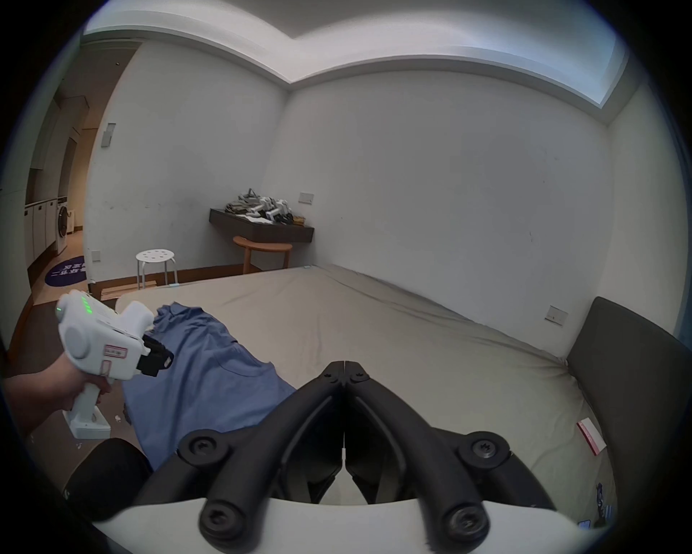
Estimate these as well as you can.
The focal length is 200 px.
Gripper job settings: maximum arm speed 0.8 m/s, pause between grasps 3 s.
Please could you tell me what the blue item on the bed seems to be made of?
Soft fabric
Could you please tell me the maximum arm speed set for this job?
The maximum arm speed is set to 0.8 m/s.
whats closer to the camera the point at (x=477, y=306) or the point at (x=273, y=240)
point at (x=477, y=306)
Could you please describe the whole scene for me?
A bedroom with plain white walls is seen through a wide-angle lens, with a large bed covered by a light greenish-beige sheet. A blue garment lies on the near left part of the bed, beside a hand holding a white gripper device, and black gripper jaws fill the bottom centre. In the background there are stools, a cluttered corner shelf and an open doorway on the left.
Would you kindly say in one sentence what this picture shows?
It shows a gripper's view of a bedroom, with a blue piece of clothing on a bed and a hand holding another white gripper on the left.
